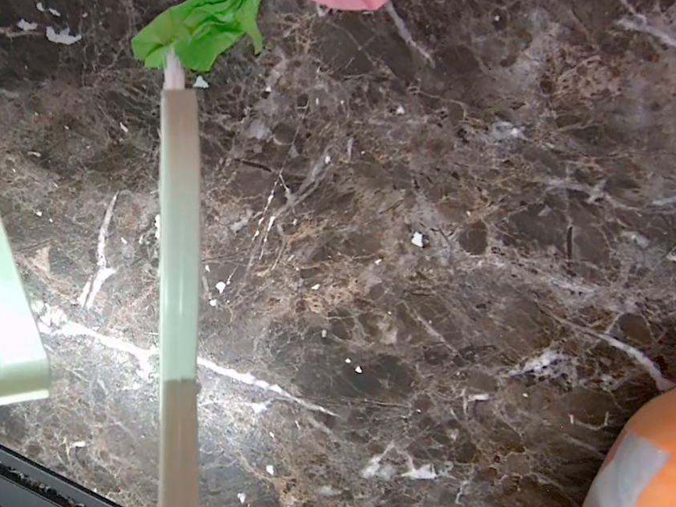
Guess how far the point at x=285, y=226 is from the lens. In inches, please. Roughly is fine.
13
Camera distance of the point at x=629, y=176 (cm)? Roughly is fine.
35
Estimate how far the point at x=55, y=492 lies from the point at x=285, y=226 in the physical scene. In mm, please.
228
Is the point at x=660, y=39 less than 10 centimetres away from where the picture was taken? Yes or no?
no
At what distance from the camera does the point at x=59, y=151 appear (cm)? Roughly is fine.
30
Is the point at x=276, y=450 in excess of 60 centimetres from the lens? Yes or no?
no
